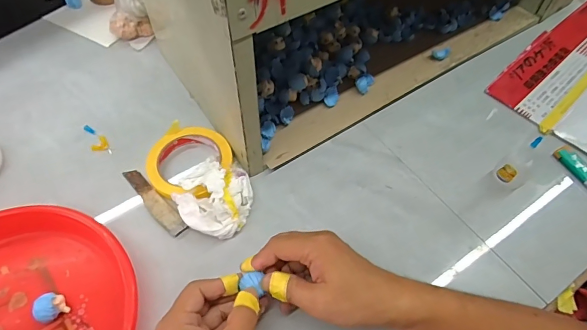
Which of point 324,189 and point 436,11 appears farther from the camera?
point 436,11

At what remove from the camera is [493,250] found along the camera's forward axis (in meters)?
0.453

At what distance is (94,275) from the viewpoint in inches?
17.06

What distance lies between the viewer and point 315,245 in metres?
0.360

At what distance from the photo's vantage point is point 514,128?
21.63 inches

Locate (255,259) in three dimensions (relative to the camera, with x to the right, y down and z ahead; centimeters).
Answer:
(-3.5, 8.9, 37.7)

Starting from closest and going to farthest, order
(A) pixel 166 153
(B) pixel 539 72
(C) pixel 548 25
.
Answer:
(A) pixel 166 153 < (B) pixel 539 72 < (C) pixel 548 25

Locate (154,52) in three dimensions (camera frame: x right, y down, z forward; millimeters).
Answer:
(-217, -175, 630)

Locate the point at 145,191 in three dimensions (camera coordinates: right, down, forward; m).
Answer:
(-0.182, 0.032, 0.495)

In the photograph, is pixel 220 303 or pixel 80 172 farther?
pixel 80 172

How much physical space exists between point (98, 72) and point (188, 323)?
0.434 metres

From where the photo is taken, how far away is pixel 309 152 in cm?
52.8

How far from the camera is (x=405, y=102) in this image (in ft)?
1.843

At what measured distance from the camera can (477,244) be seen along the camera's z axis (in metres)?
0.457

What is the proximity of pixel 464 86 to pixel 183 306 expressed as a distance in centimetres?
47.6

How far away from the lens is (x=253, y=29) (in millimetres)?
341

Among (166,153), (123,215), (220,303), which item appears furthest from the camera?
(166,153)

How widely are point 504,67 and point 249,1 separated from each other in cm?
45.8

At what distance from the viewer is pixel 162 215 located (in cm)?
47.1

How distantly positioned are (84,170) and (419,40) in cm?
51.8

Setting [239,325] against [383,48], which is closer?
[239,325]

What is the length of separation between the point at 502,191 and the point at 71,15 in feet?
2.365

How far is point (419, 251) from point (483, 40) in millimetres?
373
